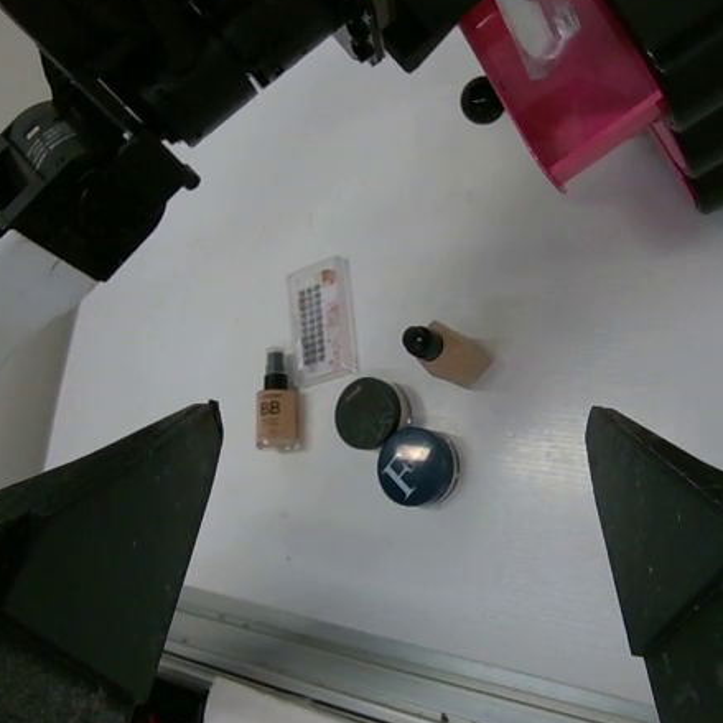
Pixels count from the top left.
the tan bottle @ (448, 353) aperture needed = 0.037 m
